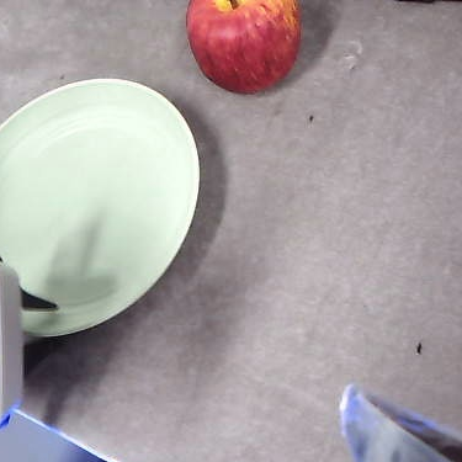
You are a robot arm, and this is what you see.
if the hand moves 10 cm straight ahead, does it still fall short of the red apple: yes
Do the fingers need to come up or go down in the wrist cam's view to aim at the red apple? up
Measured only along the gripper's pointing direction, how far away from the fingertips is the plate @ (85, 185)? 30.8 cm
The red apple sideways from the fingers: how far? right 5.3 cm
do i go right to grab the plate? no
